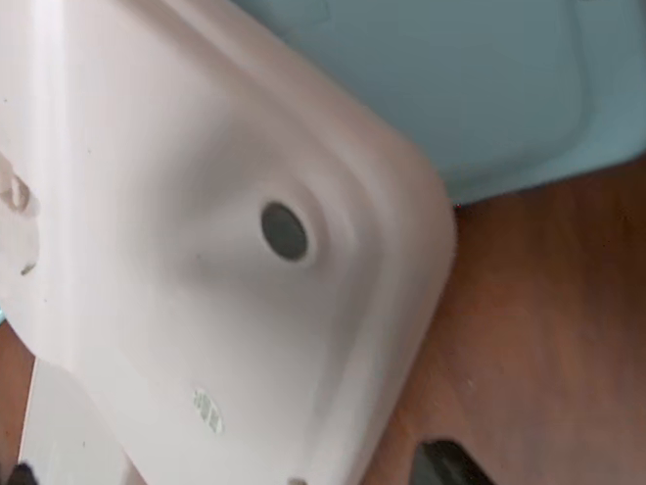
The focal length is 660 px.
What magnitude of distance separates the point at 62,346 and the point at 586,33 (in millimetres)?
129

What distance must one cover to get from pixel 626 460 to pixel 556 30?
6.7 centimetres

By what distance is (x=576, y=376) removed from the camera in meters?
0.126

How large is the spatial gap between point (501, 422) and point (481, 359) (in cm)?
1.1

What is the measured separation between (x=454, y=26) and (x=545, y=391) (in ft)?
0.210

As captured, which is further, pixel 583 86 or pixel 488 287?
pixel 488 287

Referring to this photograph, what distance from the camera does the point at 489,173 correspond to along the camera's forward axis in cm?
10.2

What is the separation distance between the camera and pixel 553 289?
0.405ft

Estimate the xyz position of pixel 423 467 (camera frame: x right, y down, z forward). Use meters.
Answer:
(0.013, 0.030, 0.109)

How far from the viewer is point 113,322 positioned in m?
0.137

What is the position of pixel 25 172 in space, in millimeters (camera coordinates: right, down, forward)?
(-65, -14, 135)

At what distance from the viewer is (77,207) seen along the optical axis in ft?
0.415

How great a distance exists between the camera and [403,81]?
0.326 ft

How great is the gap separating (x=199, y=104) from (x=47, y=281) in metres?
0.078

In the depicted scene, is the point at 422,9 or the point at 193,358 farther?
the point at 193,358

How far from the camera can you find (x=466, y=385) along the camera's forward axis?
0.457ft

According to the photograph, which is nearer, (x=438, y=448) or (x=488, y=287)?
(x=438, y=448)

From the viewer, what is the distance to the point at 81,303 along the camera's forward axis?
0.143m

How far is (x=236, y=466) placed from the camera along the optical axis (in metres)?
0.126

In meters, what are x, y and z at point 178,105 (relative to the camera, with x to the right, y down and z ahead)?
(-0.022, -0.019, 0.095)
